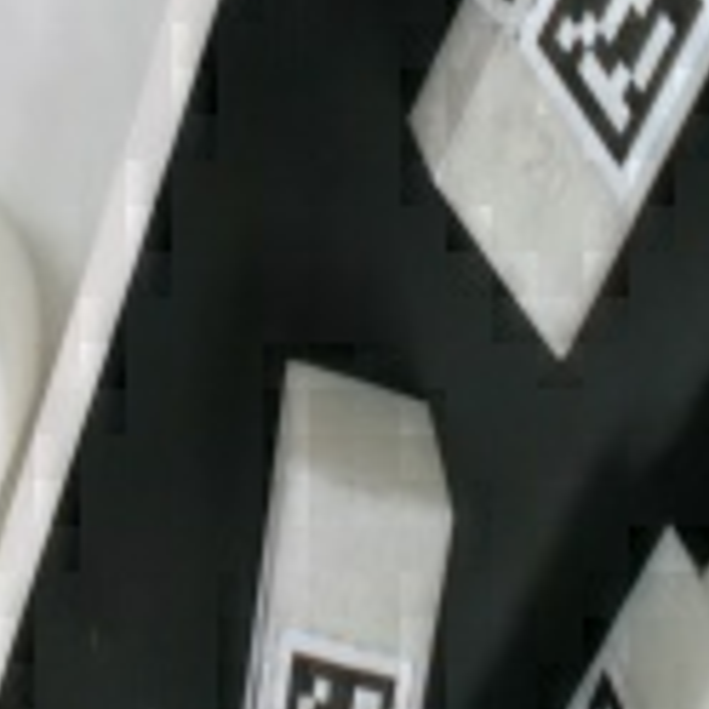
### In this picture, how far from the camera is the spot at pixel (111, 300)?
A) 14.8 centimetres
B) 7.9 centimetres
A) 14.8 centimetres

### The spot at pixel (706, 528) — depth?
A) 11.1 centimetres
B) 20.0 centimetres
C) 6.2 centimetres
B) 20.0 centimetres

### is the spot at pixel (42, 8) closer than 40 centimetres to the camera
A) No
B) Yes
B) Yes

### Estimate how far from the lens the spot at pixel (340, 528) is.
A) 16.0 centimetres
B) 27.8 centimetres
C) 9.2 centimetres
A) 16.0 centimetres

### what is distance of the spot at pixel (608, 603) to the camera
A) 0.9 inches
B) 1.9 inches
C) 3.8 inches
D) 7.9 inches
D) 7.9 inches

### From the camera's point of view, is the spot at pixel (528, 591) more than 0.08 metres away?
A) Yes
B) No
A) Yes

